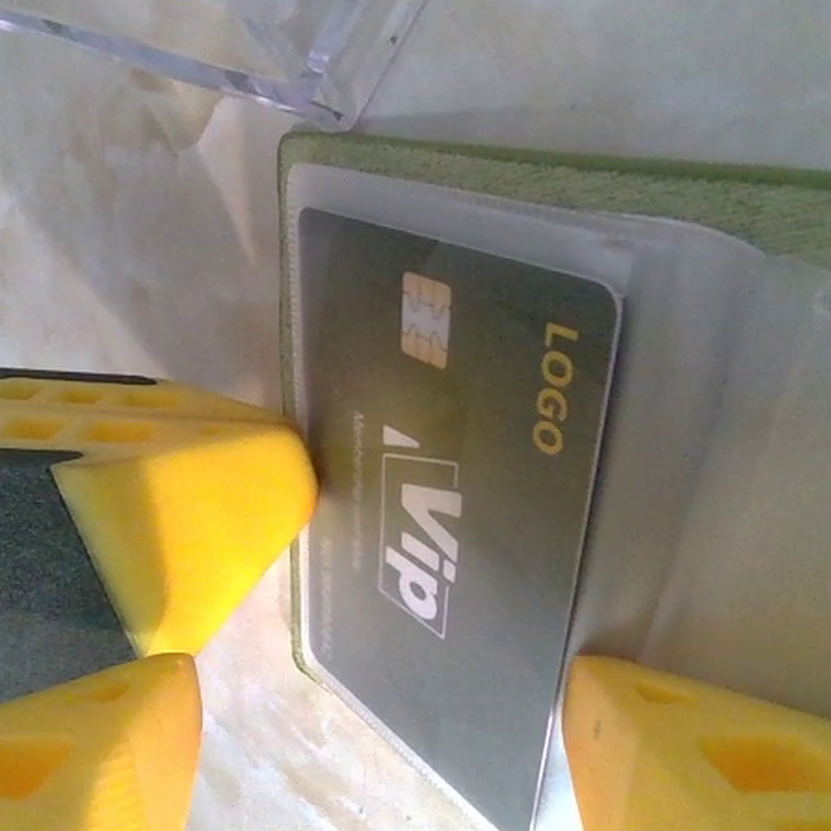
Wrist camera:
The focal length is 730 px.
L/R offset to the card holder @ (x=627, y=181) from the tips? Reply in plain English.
The left-right offset of the card holder @ (x=627, y=181) with respect to the end effector is 2.5 centimetres to the right.
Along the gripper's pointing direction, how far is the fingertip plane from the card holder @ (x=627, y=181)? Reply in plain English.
Measured along the approach axis, the fingertips are short of the card holder @ (x=627, y=181) by 1.1 centimetres.
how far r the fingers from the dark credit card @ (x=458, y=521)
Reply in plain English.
The distance separating the dark credit card @ (x=458, y=521) from the fingertips is 2.3 centimetres.
